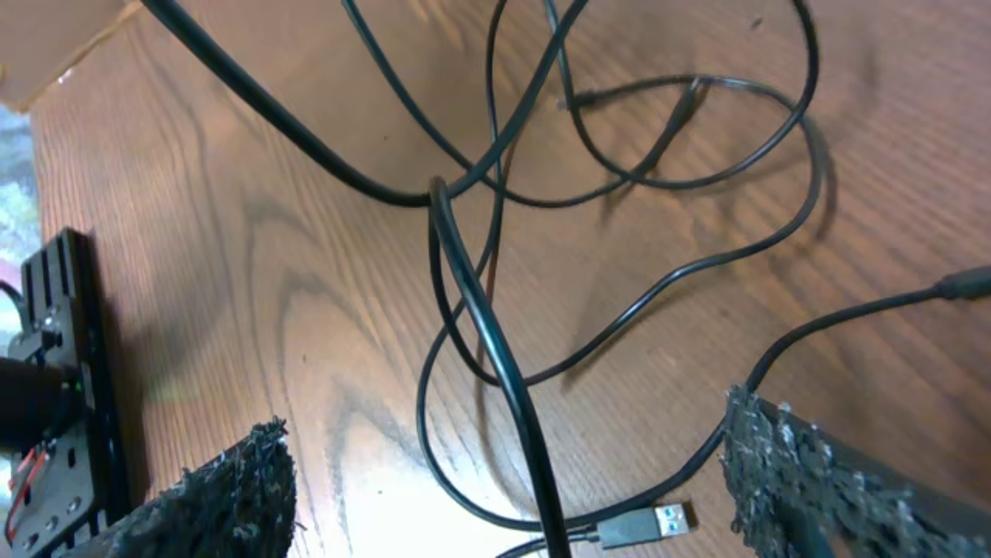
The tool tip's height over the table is 17 centimeters.
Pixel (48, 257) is 2 centimeters above the table.
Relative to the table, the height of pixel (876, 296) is 0 centimeters.
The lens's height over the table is 26 centimeters.
